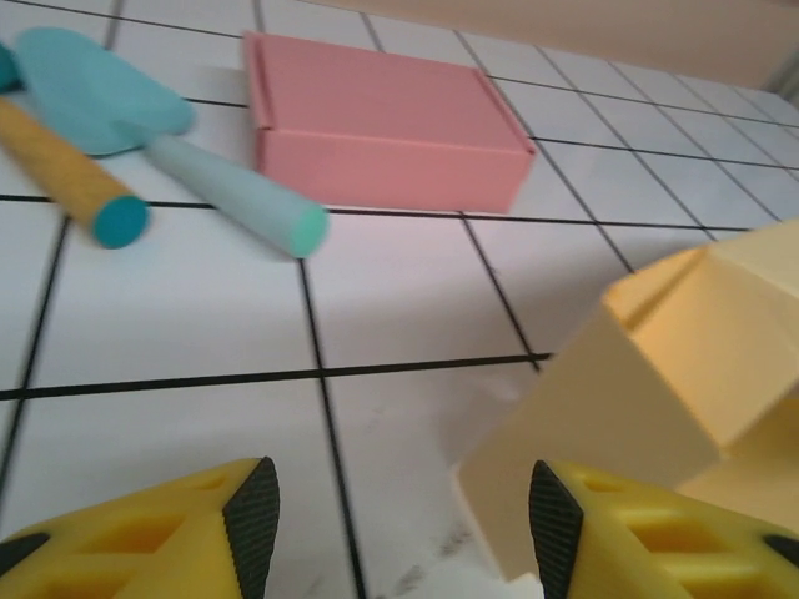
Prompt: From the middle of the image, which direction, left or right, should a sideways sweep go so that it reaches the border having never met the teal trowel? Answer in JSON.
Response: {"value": "right"}

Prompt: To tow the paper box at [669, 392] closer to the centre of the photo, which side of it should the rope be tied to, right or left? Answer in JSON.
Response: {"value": "left"}

